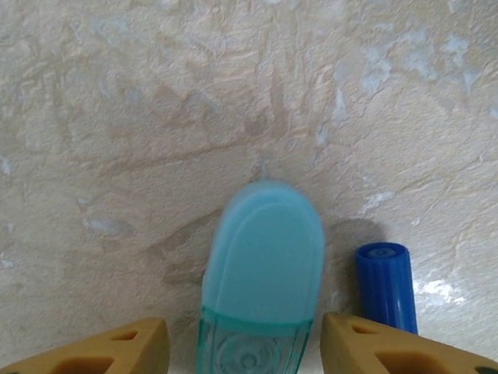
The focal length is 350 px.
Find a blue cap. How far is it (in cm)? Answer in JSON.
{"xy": [387, 290], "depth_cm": 8.9}
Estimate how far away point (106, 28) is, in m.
0.08
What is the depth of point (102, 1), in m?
0.08
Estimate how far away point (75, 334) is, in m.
0.10
